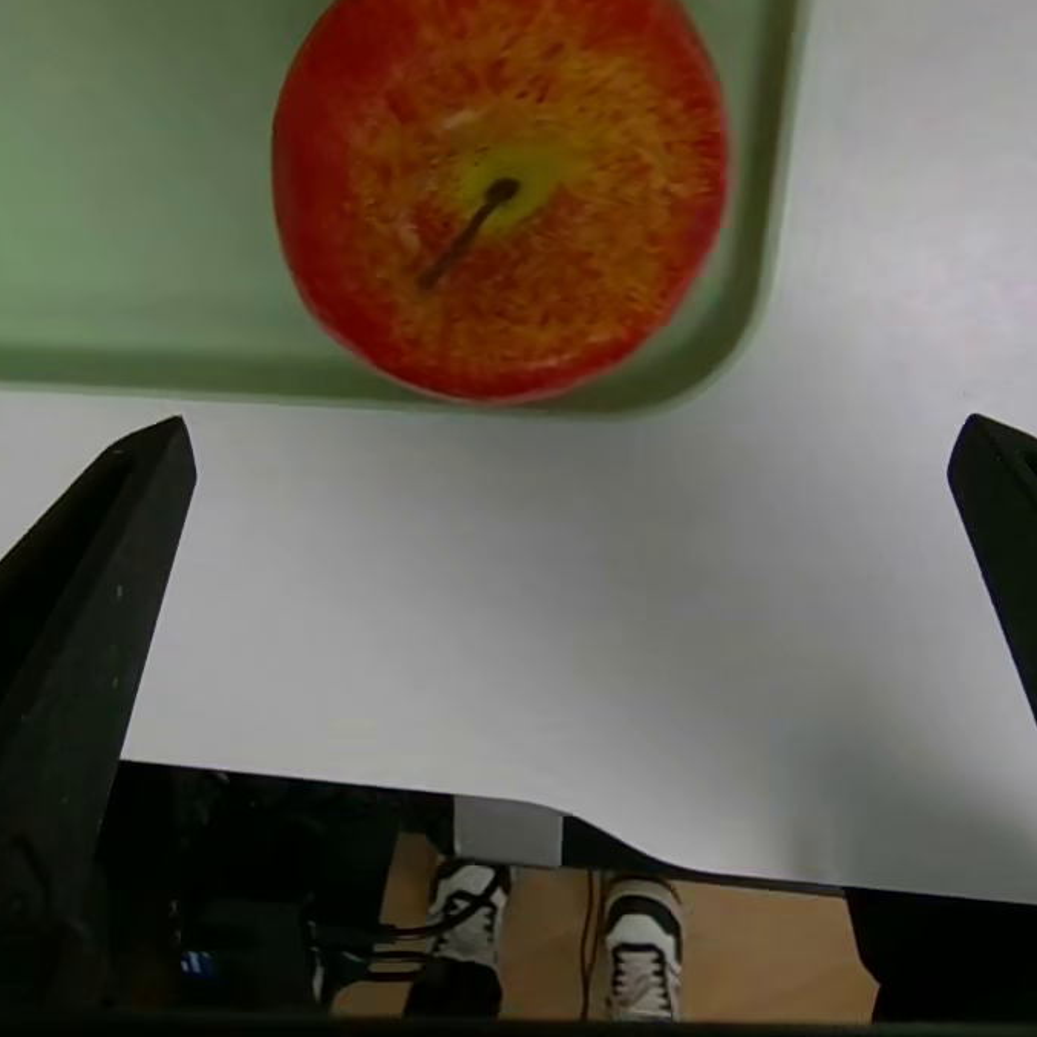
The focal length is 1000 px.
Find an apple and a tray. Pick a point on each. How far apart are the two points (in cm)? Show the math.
Apple: at (498, 130), depth ≈ 14.7 cm
Tray: at (97, 46), depth ≈ 21.8 cm
Offset across the image ≈ 9.8 cm
Depth offset = 21.8 - 14.7 = 7.1 cm
Distance = sqrt(offset across the image^2 + depth offset^2) = sqrt(9.8^2 + 7.1^2) = 12.1 cm
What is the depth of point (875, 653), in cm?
26.7
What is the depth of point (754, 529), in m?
0.254
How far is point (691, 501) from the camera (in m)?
0.252
